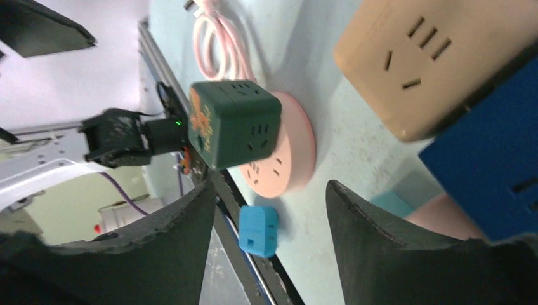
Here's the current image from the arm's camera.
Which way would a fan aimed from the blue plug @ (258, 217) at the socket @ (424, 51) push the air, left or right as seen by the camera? right
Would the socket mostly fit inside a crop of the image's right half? yes
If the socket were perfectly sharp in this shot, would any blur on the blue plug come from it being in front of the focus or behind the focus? behind the focus
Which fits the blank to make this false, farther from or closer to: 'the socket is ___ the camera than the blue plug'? farther from
